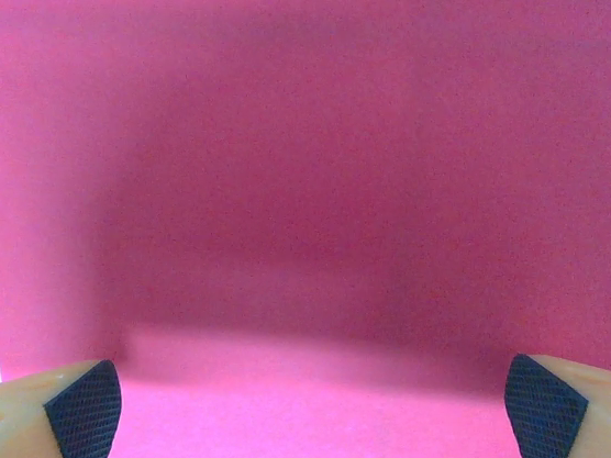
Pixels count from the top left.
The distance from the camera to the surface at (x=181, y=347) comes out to 4 in.
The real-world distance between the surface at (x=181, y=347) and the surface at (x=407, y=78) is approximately 3 in.
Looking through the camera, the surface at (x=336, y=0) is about 3 in away.
